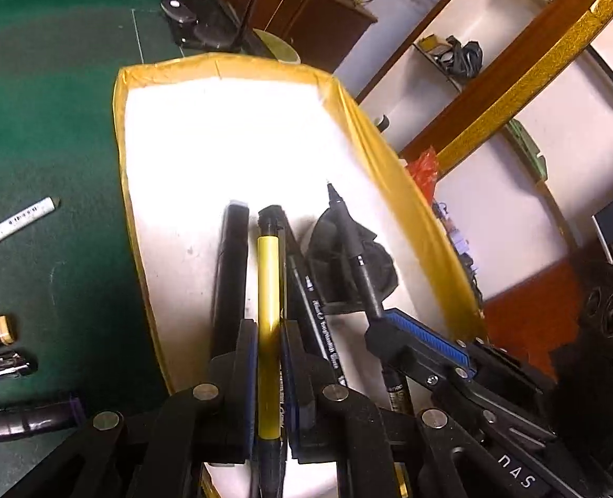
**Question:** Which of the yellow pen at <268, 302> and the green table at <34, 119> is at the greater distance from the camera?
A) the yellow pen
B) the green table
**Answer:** B

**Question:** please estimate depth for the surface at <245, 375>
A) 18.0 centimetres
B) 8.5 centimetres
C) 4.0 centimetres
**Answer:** B

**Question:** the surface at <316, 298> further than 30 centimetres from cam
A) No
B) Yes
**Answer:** A

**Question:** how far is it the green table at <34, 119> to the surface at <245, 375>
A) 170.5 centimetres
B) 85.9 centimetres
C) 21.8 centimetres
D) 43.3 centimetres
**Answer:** C

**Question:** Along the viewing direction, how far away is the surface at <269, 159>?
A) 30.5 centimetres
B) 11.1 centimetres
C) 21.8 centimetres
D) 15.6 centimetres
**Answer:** C

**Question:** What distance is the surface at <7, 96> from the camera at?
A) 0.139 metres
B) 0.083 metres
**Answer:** A

